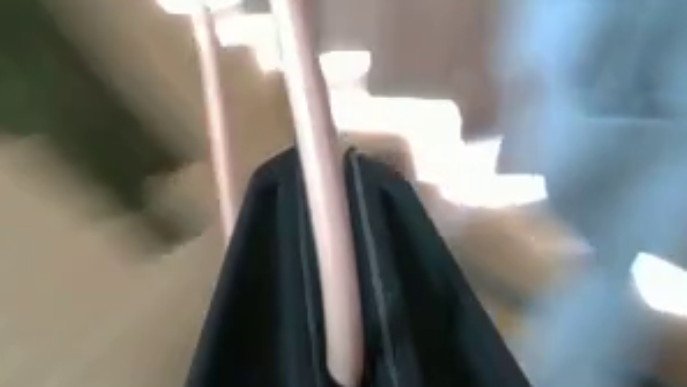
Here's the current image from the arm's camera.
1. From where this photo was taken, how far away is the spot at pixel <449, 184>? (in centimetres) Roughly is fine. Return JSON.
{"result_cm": 126}
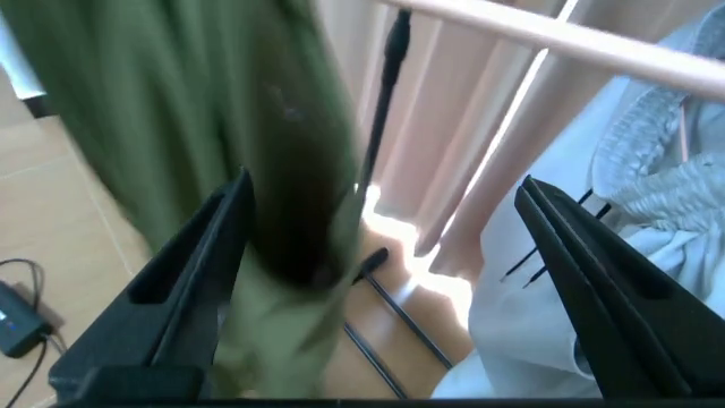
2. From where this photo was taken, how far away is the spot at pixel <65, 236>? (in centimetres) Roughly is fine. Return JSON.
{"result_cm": 113}
